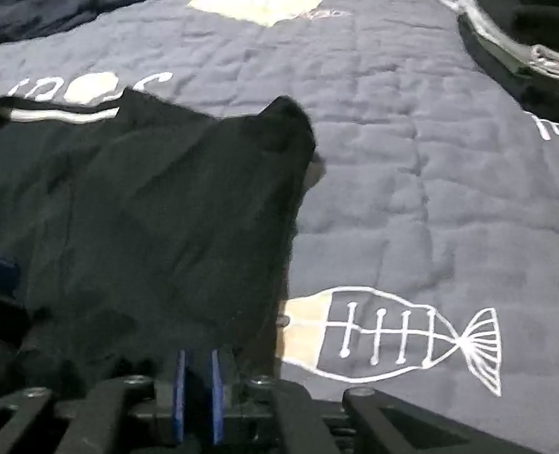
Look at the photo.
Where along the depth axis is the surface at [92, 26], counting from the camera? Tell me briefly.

About 645 millimeters.

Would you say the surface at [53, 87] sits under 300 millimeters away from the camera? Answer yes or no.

no

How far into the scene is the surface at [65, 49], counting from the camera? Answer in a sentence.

The camera is 560 millimeters from the surface at [65, 49].

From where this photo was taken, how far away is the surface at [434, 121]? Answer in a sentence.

The surface at [434, 121] sits about 381 millimeters away.

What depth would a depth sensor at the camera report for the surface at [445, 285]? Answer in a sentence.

That's 241 millimeters.

